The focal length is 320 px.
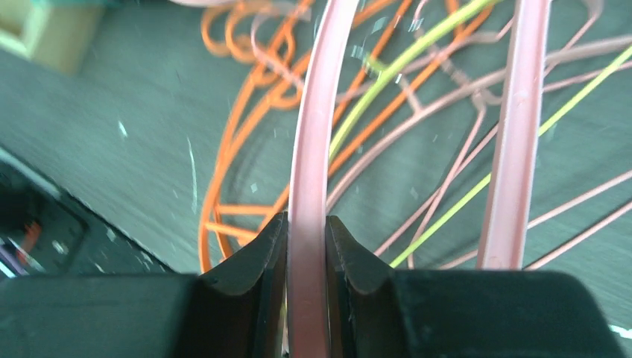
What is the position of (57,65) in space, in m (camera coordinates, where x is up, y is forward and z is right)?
(0.147, 0.399, -0.318)

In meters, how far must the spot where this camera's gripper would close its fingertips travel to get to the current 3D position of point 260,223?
0.17

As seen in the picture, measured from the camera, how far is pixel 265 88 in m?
0.33

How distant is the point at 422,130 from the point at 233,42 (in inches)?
8.49

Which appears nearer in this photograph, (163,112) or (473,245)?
(473,245)

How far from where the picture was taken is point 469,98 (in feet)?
0.88

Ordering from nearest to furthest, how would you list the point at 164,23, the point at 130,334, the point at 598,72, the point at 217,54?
the point at 130,334 → the point at 598,72 → the point at 217,54 → the point at 164,23

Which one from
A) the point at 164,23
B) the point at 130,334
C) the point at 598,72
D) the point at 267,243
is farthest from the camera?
the point at 164,23

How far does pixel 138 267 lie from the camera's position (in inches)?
13.55

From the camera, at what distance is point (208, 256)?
30.1 centimetres

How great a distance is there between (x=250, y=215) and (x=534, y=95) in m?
0.25

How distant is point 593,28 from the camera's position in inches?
9.78

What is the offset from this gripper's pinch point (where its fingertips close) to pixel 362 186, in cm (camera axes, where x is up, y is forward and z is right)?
(1.5, 13.7, 4.8)

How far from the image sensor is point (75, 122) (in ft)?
1.32

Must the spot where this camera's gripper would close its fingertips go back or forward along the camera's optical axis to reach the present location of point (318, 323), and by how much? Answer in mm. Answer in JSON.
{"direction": "back", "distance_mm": 31}

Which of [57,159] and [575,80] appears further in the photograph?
[57,159]

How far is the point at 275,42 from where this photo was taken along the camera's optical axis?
0.31 metres

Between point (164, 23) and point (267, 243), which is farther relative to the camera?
point (164, 23)

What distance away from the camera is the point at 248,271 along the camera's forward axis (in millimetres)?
82

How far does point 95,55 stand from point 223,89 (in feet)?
0.67

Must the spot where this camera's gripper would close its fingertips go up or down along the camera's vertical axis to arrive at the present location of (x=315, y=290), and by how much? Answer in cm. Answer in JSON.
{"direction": "down", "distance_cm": 2.2}

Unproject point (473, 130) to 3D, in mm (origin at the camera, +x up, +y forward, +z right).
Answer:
(43, 265, 134)

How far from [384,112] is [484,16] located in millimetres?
115

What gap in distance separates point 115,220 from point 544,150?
1.391 feet

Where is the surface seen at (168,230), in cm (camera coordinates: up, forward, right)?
(-5.0, 33.9, -15.1)

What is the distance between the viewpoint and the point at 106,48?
1.330 feet

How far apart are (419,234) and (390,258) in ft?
0.10
